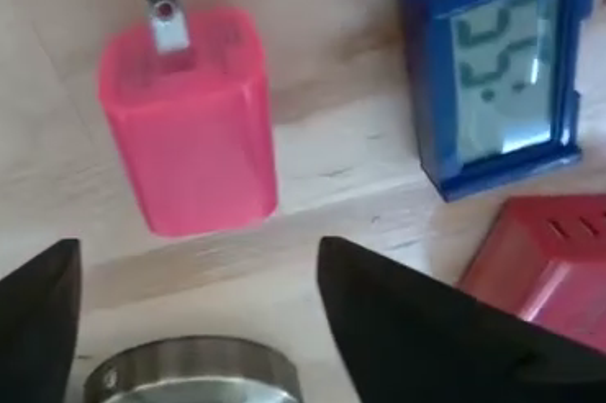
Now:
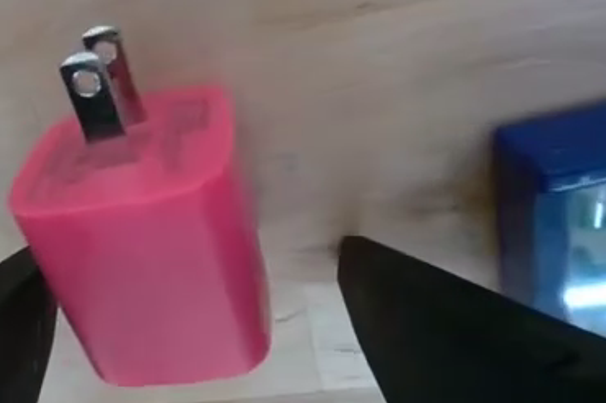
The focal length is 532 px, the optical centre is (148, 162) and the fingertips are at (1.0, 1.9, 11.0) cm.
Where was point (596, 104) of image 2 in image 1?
out of view
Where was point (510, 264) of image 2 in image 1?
[417, 87]
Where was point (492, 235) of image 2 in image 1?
[402, 64]
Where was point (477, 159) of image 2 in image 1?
[386, 5]
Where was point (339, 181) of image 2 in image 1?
[288, 36]
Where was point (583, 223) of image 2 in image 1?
[462, 43]
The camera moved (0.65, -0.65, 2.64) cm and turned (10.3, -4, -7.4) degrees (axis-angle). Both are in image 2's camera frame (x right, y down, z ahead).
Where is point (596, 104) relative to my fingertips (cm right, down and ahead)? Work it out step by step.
Match in image 1: out of view, so can't triangulate
Depth ≈ 9.6 cm
Right of the camera = (x - centre x) · depth / focal length = (596 - 148) · 9.6 / 532 = 8.1 cm
Down from the camera = (y - centre y) · depth / focal length = (104 - 162) · 9.6 / 532 = -1.0 cm
Offset = (right, down, depth) - fingertips = (8.1, -1.0, 9.6) - (1.0, 1.9, 11.0) = (7.1, -2.9, -1.4) cm
Between the fingers? no
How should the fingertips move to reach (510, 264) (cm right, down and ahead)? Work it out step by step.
Match in image 1: (417, 87)
Lens distortion: small
With the camera's turn undone = (417, 87) rotated by (-10.3, 4, 7.4) degrees = (466, 221)
Disparity in x = 466 - 510 = -44 px
Pixels from centre = 466 - 148 = 318 px
Depth = (focal length · move right - pixels from centre · move ahead) / disparity = (532 · 0.65 - 318 · 2.64) / (-44) = (345.8 - 839.52) / (-44) = -493.72 / (-44) = 11.2 cm
Right of the camera = (x - centre x) · depth / focal length = (510 - 148) · 11.2 / 532 = 7.6 cm
Down from the camera = (y - centre y) · depth / focal length = (264 - 162) · 11.2 / 532 = 2.1 cm
Offset = (right, down, depth) - fingertips = (7.6, 2.1, 11.2) - (1.0, 1.9, 11.0) = (6.6, 0.2, 0.2) cm
Between the fingers? no
